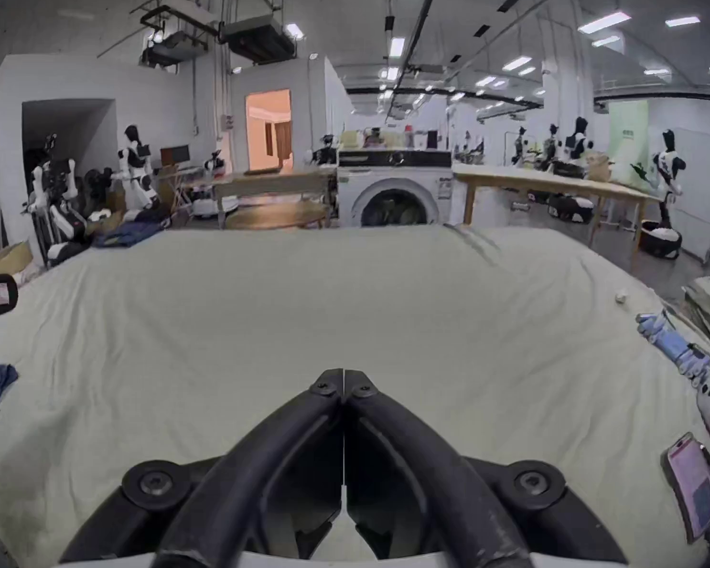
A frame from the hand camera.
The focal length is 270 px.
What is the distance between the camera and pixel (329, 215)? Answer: 1.70 m
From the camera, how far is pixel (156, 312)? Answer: 0.45 m
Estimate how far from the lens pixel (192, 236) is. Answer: 0.93 m
